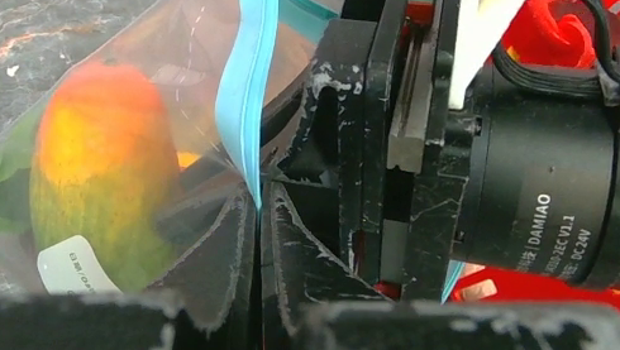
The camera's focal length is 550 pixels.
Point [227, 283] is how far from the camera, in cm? 8.3 cm.
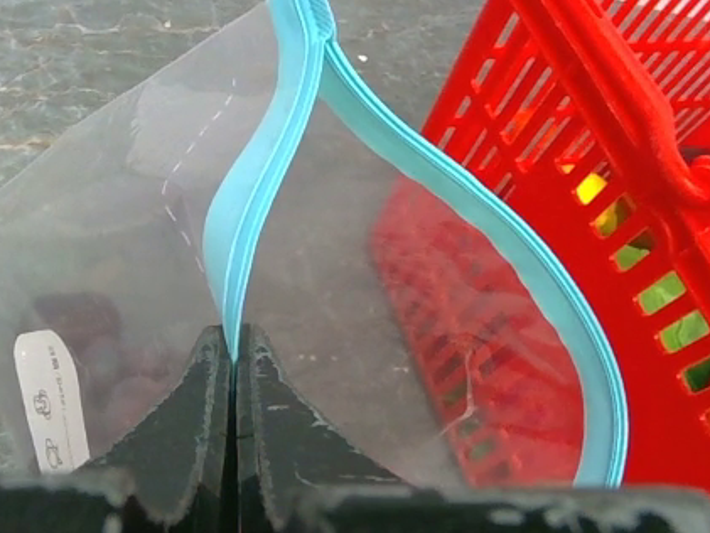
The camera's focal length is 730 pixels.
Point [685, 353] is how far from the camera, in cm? 27.6 cm.
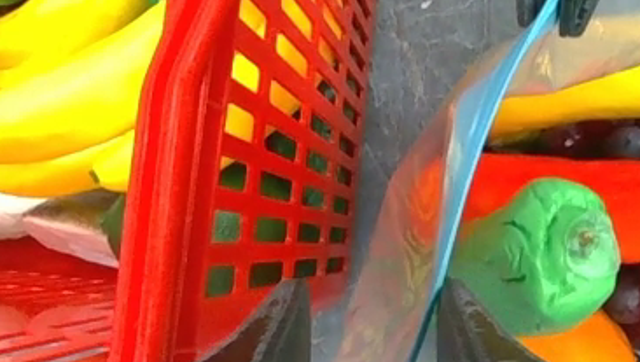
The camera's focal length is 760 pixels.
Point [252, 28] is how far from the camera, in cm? 22.8 cm.
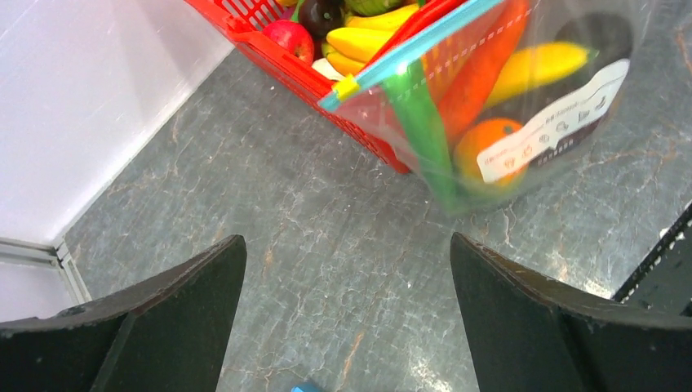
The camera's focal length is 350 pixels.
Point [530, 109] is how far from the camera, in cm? 27.4 cm.
